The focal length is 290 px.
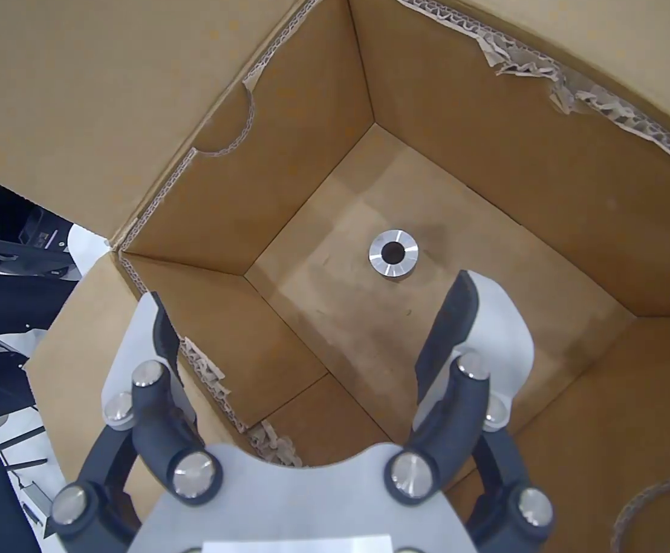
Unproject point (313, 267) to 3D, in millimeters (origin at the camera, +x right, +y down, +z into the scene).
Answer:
(-24, -6, 300)

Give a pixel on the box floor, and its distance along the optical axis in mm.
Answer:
(326, 307), 294 mm

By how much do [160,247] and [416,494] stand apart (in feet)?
0.72

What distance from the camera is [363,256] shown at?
0.29m

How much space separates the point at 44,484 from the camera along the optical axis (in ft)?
3.80

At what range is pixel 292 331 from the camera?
0.30 metres

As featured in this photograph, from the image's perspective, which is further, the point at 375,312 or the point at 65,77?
the point at 375,312

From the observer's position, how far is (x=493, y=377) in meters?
0.08

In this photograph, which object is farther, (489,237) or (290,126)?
(489,237)

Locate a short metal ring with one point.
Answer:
(394,253)

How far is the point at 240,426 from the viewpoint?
14.9 centimetres

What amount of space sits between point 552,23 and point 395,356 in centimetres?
24.7

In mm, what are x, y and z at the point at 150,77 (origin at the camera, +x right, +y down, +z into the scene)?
(-102, -109, 145)

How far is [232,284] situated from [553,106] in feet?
0.88

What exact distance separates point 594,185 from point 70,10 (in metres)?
0.28

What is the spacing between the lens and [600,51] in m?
0.11

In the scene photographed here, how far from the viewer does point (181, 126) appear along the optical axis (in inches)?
6.50

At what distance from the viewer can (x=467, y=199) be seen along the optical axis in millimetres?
265
